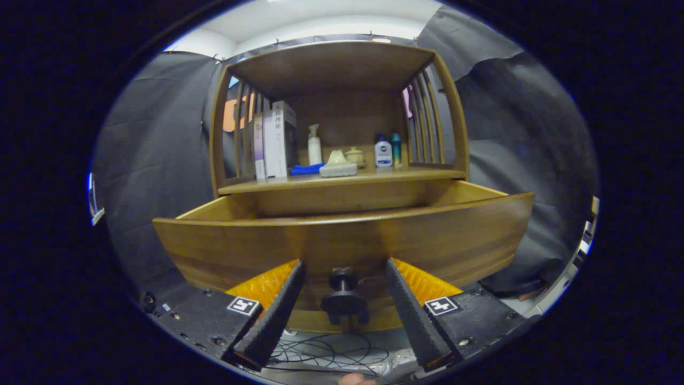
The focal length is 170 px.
What depth does the camera see the small lidded pot at (354, 155) at in centimeters?
54.0cm
How far into the scene is the countertop at (405, 174), counting from the camera in centimeters?
30.7cm
For this image, is the camera closer to the white spray bottle at (313, 145) or not, when compared with point (448, 237)?
no
Could you estimate how far the blue cloth at (305, 169) is from the camera in centimeters?
48.2cm
the camera and the teal bottle at (396, 147) less than 40cm apart?
no
Who's closer to the camera, point (469, 187) or point (450, 239)?
point (450, 239)
Work out how far the drawer at (225, 245) is from the camera's viewpoint. Measure in centimeters.
13.7cm
Estimate depth: point (241, 238). Measure in centimeters.
13.5cm
